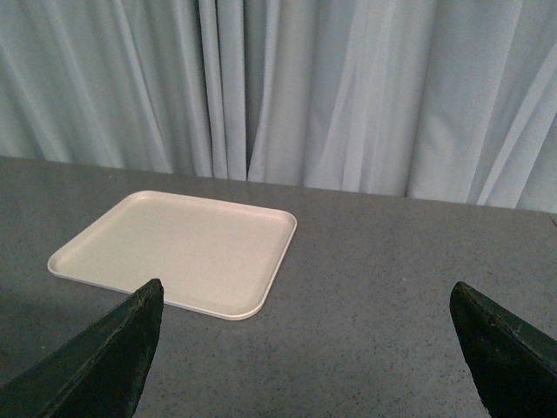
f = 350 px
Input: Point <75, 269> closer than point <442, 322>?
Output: nope
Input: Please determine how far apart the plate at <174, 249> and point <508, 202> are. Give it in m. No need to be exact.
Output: approximately 0.54 m
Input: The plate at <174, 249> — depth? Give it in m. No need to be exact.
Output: approximately 0.51 m
